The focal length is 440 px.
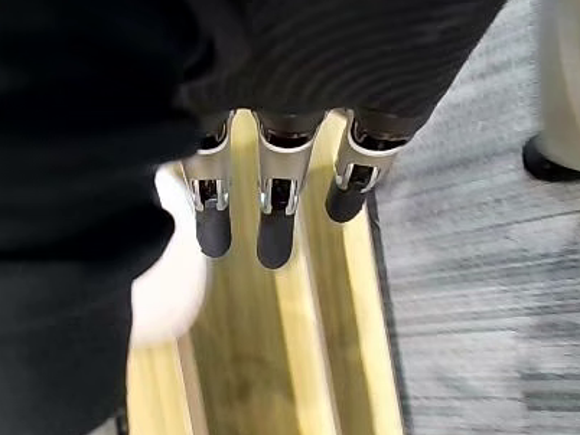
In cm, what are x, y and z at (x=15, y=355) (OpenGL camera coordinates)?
(-2.9, -1.5, -4.2)

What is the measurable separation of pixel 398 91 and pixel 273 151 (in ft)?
0.183

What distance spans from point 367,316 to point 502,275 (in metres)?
0.169

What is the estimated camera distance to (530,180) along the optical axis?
0.535 metres

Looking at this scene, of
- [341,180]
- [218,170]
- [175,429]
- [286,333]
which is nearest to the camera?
[218,170]

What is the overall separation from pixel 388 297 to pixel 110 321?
22.75 inches

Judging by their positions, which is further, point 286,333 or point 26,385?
point 286,333

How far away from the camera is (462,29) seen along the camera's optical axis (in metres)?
0.069

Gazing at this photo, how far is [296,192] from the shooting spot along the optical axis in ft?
0.506

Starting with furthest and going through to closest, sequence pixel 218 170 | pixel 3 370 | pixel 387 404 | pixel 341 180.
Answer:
pixel 387 404
pixel 341 180
pixel 218 170
pixel 3 370

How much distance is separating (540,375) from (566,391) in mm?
29

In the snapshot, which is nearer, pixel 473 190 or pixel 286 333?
pixel 286 333

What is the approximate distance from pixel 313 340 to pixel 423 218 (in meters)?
0.295

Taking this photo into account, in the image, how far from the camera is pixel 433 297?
0.574 metres

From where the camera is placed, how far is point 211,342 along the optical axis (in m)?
0.391

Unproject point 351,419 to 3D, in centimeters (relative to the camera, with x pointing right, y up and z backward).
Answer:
(7.4, -24.4, -50.5)

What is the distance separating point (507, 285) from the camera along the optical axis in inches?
21.20

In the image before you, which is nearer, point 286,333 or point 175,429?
point 175,429

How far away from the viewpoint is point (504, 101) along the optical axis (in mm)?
550

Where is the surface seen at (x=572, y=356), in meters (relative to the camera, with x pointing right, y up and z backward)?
(0.314, -0.158, -0.506)

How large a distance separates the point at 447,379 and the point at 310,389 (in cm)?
28.9

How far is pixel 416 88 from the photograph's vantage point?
0.274ft

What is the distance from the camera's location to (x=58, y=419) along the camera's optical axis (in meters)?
0.046
